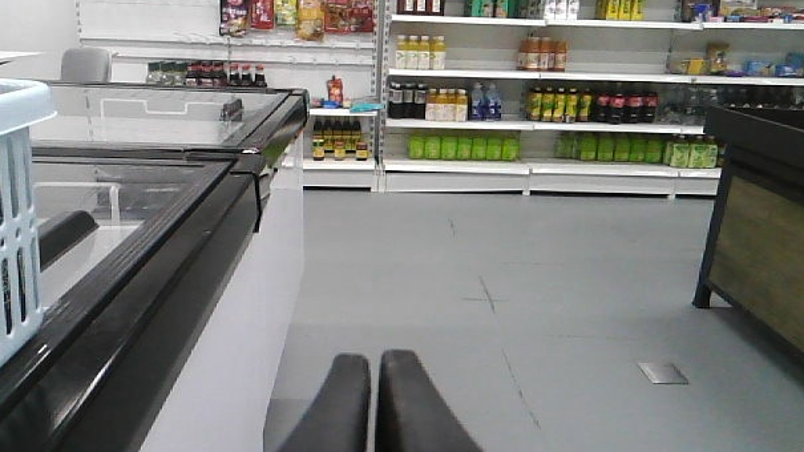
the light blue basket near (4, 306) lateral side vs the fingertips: Left
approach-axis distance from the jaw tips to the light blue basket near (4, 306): 23.1cm
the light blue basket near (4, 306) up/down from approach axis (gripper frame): Down by 10.3cm
